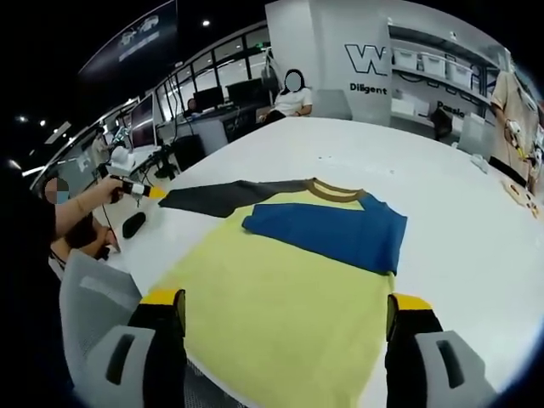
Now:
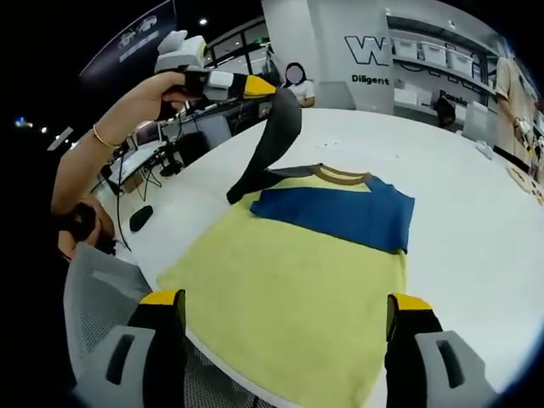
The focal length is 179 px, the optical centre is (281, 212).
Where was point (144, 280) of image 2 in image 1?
[136, 288]
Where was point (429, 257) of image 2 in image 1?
[419, 277]
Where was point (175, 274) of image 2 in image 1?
[168, 284]
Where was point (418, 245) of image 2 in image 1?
[408, 265]
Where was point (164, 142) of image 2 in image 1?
[159, 147]
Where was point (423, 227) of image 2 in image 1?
[414, 247]
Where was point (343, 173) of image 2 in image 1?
[337, 189]
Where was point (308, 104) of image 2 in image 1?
[305, 112]
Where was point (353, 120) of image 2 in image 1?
[349, 131]
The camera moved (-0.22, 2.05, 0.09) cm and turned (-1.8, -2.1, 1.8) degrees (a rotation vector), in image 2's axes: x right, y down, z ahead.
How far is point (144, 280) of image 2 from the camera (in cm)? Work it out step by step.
In image 1: (136, 288)
Lens distortion: too large to triangulate
Depth by eye ≈ 27.9 cm
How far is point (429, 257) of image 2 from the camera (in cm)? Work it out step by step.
In image 1: (419, 277)
Lens distortion: too large to triangulate
Depth by eye ≈ 20.3 cm
